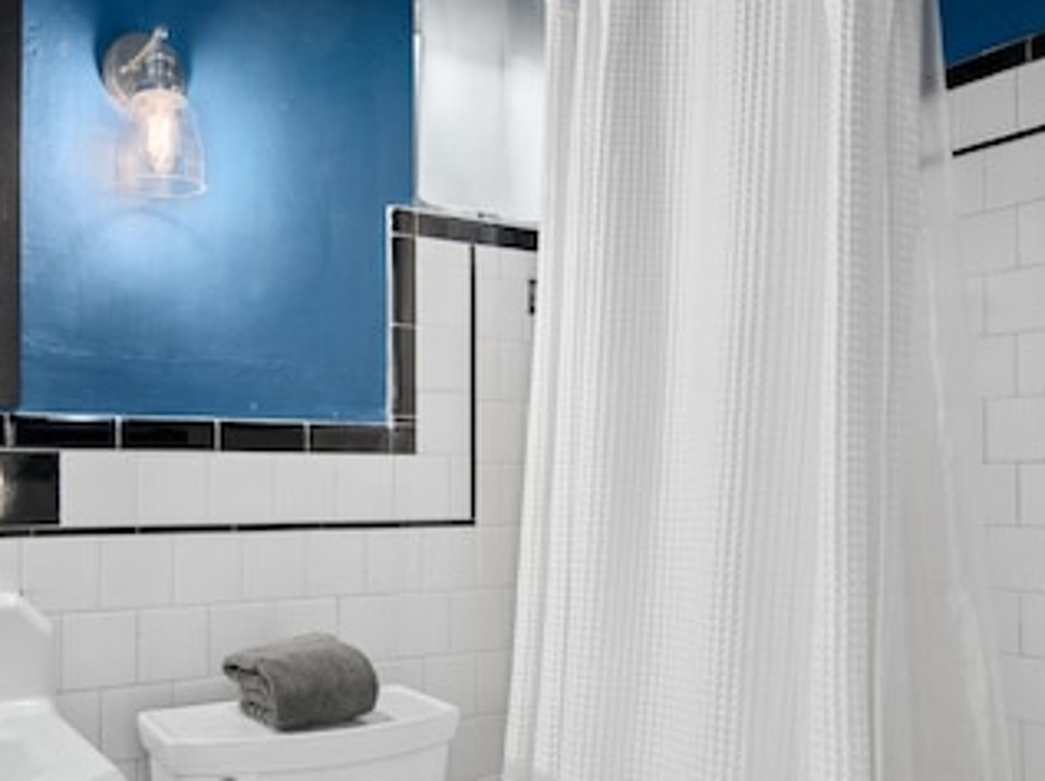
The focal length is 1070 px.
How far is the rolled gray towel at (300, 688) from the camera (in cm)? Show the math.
Edge pixels: (238, 704), (376, 670)
Real span ~ 21.7 cm
Span in pixels = sqrt((376 - 238)**2 + (704 - 670)**2) = 142 px
Distance from the camera = focal length * real span / span in pixels = 1070 * 21.7 / 142 = 163.5 cm
